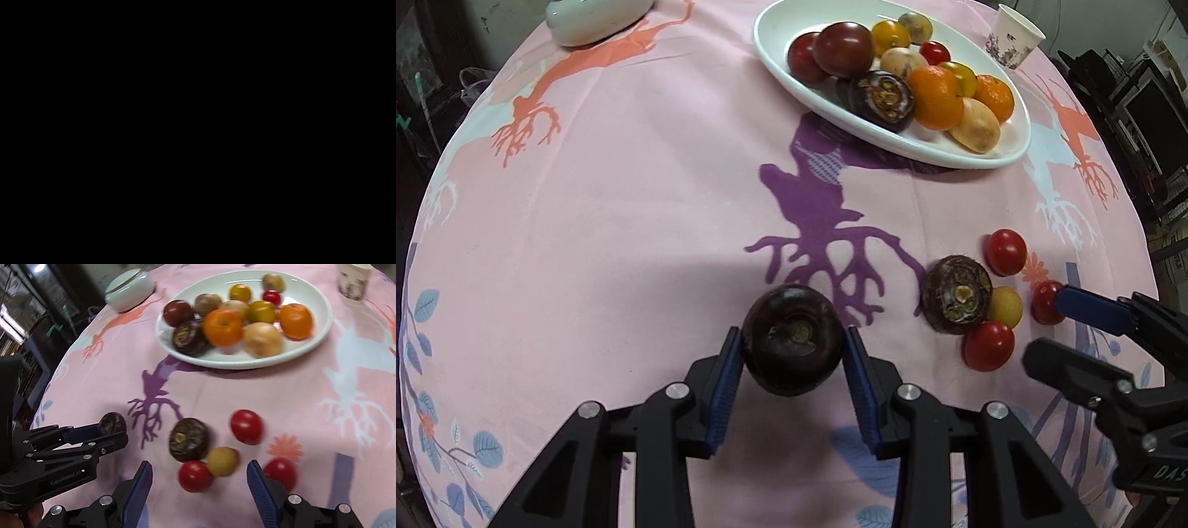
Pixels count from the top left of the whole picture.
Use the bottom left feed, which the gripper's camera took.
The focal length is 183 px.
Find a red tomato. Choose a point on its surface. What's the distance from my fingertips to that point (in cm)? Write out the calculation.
Where the fingertips would meet: at (202, 468), depth ≈ 12.9 cm
Red tomato: at (195, 476), depth ≈ 14.8 cm
Ahead = object depth - fingertip depth = 14.8 - 12.9 = 1.9 cm
Right of the fingertips ≈ -0.5 cm
Down from the fingertips ≈ 1.3 cm
Straight-line distance = √(ahead² + right² + down²) = √(1.9² + (-0.5)² + 1.3²) = 2.4 cm
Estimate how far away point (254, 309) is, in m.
0.186
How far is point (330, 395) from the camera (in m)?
0.155
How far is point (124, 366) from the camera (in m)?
0.281
